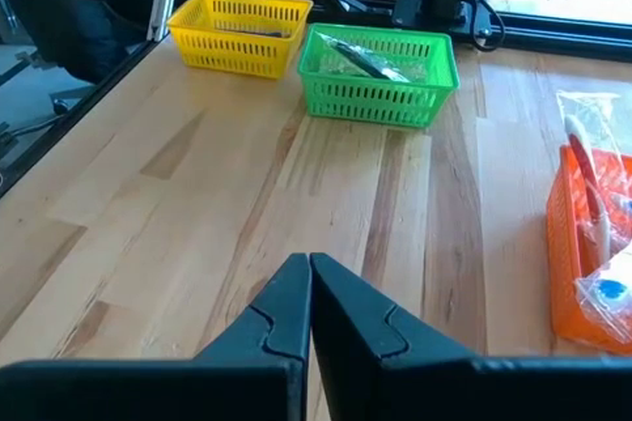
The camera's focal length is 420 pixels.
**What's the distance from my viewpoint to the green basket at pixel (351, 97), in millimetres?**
425 millimetres

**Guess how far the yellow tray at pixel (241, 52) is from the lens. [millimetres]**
494 millimetres

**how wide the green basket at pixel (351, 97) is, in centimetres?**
15 centimetres

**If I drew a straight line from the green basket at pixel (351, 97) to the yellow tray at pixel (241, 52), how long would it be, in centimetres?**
15 centimetres

